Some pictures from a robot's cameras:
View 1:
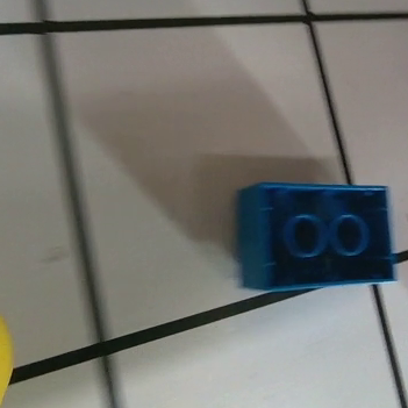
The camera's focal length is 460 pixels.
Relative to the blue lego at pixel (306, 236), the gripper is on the left.
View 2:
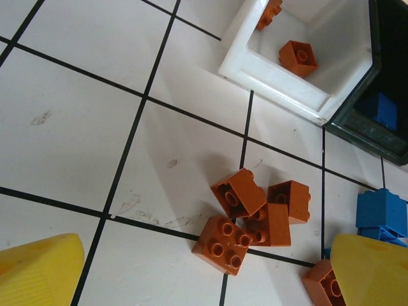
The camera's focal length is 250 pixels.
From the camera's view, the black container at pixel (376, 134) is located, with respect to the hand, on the right.
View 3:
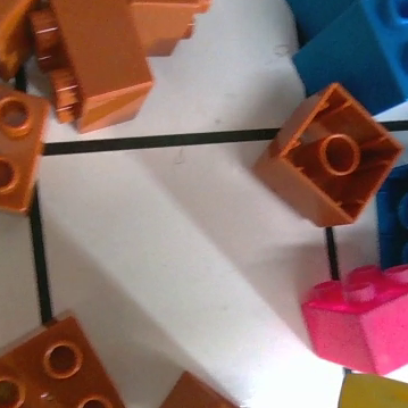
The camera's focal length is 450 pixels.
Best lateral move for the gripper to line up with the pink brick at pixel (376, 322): right.
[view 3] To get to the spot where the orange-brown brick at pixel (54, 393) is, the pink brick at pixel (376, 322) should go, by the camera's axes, 88 millimeters to the left, 16 millimeters down and 11 millimeters back.
